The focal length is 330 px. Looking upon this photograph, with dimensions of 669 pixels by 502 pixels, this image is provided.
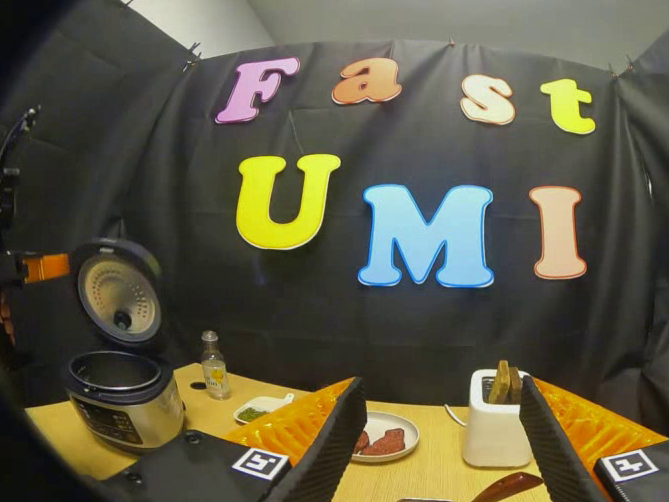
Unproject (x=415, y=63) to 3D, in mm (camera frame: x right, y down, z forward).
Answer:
(231, -782, 963)

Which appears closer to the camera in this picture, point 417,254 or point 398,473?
point 398,473

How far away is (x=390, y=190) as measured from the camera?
0.898 m

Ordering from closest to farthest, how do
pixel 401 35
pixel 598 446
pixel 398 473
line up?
pixel 598 446 → pixel 398 473 → pixel 401 35

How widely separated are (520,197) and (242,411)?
100.0 centimetres

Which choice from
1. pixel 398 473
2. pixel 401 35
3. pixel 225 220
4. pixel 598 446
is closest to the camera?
pixel 598 446

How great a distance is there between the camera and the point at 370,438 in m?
0.556

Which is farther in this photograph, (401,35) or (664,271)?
(401,35)

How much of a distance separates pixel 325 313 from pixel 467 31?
260.4 cm

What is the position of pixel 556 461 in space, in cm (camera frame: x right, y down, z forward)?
(6.3, 8.2, 6.4)

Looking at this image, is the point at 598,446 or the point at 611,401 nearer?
the point at 598,446

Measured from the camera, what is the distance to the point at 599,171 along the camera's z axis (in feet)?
2.369

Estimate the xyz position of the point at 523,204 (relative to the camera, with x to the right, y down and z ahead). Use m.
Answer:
(0.530, -0.156, 0.785)

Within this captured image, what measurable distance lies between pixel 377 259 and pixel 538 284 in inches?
18.25

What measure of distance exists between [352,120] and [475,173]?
44.7 cm

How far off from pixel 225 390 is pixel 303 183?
0.707 m

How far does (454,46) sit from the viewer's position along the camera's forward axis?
0.948 meters

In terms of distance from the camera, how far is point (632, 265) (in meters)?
0.611

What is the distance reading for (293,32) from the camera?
2.395 m

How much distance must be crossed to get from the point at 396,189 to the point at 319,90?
0.537 m

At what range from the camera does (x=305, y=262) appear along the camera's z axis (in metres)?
0.940

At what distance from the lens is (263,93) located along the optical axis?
1.073 m

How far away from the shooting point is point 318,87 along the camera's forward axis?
1.031 m
